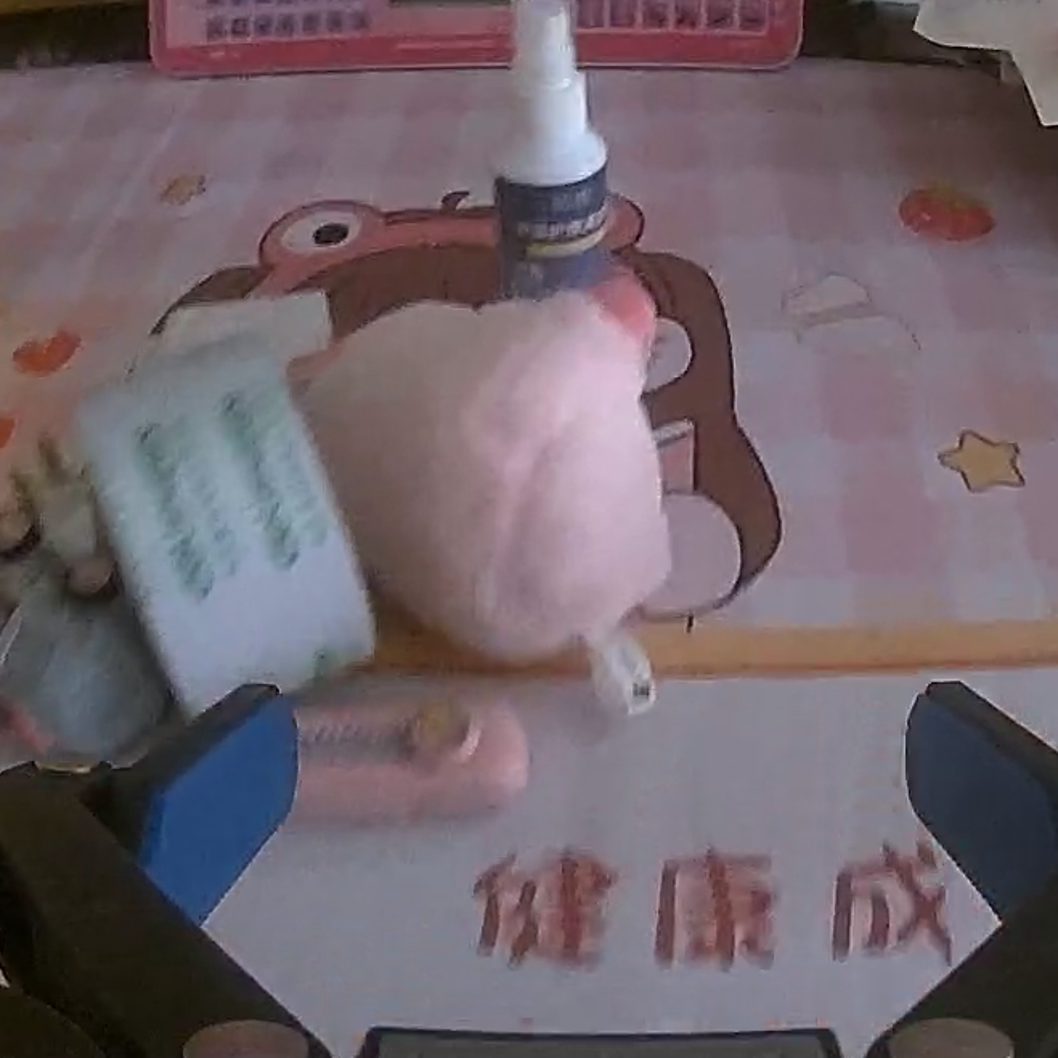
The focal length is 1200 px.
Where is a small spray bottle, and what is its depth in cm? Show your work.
Pixel: (551, 177)
Opposite edges: (506, 145), (604, 145)
Size in pixels = 604 - 506 = 98 px
Actual size ≈ 2.7 cm
Distance = focal length * actual size / size in pixels = 1200 * 2.7 / 98 = 33.1 cm
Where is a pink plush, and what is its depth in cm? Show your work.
Pixel: (488, 445)
Opposite edges: (471, 311), (513, 660)
Size in pixels = sqrt((513 - 471)^2 + (660 - 311)^2) = 352 px
Actual size ≈ 7.9 cm
Distance = focal length * actual size / size in pixels = 1200 * 7.9 / 352 = 26.9 cm
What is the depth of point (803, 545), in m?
0.317
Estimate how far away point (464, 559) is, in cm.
25.1
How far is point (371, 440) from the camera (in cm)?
25.2
